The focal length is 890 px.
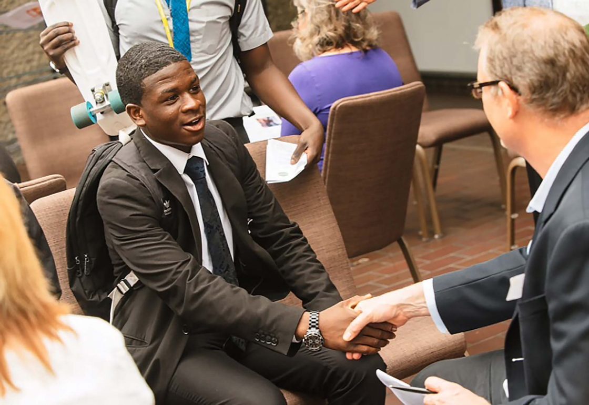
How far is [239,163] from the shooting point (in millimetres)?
2660

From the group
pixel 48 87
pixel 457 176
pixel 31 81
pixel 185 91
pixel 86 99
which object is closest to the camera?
pixel 185 91

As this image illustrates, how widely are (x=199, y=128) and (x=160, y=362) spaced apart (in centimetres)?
64

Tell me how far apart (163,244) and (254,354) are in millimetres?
415

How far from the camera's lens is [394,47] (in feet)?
18.3

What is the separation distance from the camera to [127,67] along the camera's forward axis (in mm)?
2461

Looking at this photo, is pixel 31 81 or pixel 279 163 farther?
pixel 31 81

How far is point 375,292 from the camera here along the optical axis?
172 inches

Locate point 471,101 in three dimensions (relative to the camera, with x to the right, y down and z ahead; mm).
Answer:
(1667, -949, 8352)

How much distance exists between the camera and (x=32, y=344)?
138cm

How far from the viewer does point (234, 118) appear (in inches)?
131

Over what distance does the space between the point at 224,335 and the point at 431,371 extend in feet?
1.94

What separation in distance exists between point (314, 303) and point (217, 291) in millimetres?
350

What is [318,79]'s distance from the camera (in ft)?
12.8

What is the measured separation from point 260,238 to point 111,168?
1.72 feet

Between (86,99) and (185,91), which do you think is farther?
(86,99)

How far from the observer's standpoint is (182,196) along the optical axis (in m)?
2.42

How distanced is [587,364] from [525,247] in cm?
79

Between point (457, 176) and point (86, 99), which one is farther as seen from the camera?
point (457, 176)

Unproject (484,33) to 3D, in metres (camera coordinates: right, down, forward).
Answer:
(0.39, -0.35, 1.83)

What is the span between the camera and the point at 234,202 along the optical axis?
255cm

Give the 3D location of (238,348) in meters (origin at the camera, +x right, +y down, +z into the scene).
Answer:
(-0.16, 0.41, 2.51)

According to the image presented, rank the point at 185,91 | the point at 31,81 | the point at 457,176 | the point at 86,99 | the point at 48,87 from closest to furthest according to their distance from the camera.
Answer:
the point at 185,91 < the point at 86,99 < the point at 48,87 < the point at 457,176 < the point at 31,81
